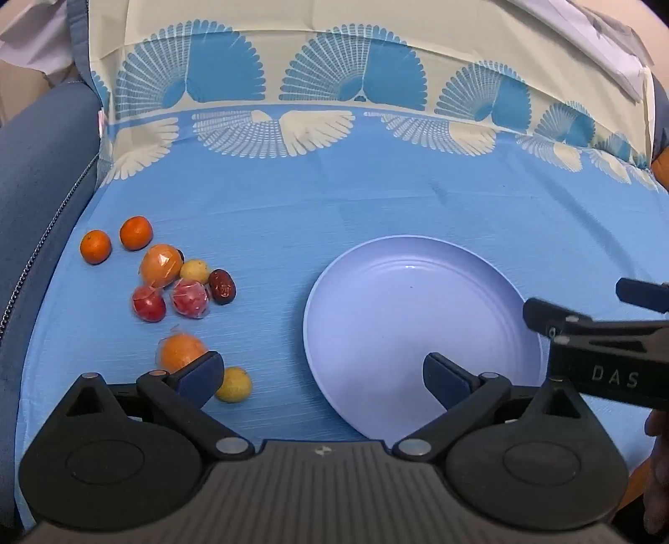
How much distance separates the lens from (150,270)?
0.242 m

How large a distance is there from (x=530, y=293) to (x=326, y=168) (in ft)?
0.981

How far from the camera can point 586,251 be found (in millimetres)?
335

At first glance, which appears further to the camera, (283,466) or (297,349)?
(297,349)

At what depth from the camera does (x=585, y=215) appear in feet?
1.261

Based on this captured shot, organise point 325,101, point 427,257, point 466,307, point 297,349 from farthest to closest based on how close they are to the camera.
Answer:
1. point 325,101
2. point 427,257
3. point 466,307
4. point 297,349

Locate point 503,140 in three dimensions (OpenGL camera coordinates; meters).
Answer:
(0.366, 0.286, -0.518)

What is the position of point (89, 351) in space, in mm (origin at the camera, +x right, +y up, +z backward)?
(-215, -65, -217)

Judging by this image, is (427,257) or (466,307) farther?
(427,257)

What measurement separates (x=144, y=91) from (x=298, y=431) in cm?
54.4

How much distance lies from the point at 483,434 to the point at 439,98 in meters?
0.637

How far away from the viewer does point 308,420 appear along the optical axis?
203mm

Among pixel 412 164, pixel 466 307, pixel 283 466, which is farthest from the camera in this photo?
pixel 412 164

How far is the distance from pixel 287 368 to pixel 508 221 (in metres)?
0.334

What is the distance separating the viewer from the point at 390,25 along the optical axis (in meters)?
0.410

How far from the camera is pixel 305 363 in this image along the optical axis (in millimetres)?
233

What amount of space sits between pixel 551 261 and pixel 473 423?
0.358m

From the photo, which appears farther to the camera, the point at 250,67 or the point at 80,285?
the point at 250,67

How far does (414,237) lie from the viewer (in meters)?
0.291

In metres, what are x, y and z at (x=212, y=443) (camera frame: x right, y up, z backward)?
(-0.026, -0.037, -0.060)

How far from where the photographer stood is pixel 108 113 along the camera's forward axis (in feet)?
1.242

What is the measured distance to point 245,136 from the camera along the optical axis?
0.446 metres

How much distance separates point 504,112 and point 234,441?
2.525ft
